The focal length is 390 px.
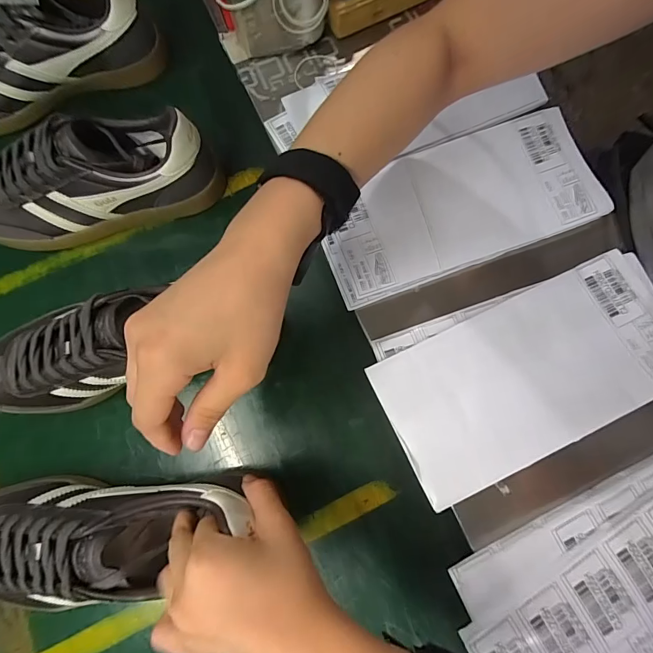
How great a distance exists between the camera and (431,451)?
0.996ft

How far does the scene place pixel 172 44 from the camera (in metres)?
0.428

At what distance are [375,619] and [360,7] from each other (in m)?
0.582

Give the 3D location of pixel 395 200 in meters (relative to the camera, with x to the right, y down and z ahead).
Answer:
(0.066, -0.120, 0.359)

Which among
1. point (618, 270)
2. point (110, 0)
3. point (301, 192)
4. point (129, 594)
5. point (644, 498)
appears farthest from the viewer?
point (110, 0)

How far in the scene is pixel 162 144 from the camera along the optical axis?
40.5 centimetres

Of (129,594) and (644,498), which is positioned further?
(644,498)

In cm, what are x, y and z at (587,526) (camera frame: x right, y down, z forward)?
(20.0, 15.2, 29.9)

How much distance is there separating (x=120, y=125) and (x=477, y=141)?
34.5cm

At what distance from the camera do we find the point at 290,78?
416 millimetres

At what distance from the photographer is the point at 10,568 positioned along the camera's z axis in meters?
0.294

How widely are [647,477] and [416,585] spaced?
0.671 feet

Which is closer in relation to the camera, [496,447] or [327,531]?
[496,447]

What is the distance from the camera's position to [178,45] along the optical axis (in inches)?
17.00

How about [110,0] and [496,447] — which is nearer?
[496,447]

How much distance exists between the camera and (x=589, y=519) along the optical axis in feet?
0.990

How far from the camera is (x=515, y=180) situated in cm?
36.1

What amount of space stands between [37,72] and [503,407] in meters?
0.570

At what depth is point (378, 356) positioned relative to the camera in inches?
13.41

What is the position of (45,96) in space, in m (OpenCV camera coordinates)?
(-0.314, -0.259, 0.434)

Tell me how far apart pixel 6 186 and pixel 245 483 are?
35.7 centimetres

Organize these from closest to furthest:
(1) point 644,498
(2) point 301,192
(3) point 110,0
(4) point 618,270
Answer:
(2) point 301,192
(1) point 644,498
(4) point 618,270
(3) point 110,0

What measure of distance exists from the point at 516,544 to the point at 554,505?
0.052 meters
